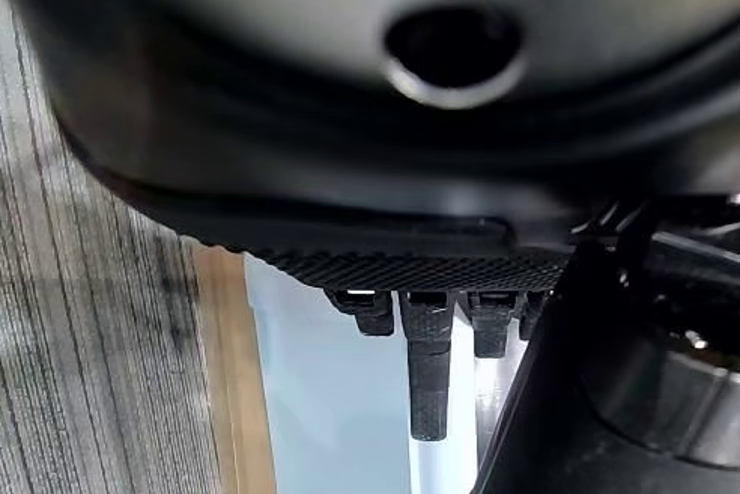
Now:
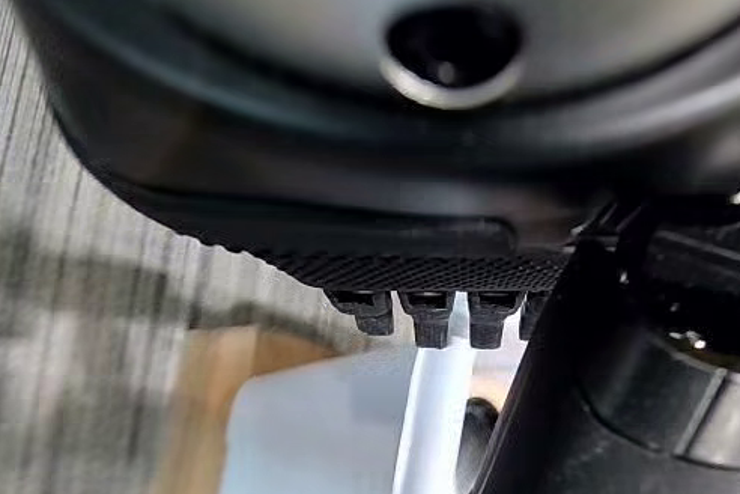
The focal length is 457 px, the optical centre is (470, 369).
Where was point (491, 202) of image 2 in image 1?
on the gripper
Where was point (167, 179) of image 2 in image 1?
on the gripper
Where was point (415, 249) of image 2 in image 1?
on the gripper
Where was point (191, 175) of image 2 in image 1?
on the gripper
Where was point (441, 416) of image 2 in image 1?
hidden
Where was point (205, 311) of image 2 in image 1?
hidden
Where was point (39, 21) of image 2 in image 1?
on the gripper
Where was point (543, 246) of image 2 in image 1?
on the gripper
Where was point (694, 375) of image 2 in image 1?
on the gripper
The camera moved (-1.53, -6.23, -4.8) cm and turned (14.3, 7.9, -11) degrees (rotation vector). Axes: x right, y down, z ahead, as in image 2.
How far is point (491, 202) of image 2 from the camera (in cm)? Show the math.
Match in image 1: it moves with the camera, so can't triangulate
Depth ≈ 6.2 cm
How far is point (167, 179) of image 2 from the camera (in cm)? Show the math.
Match in image 1: it moves with the camera, so can't triangulate
Depth ≈ 6.0 cm
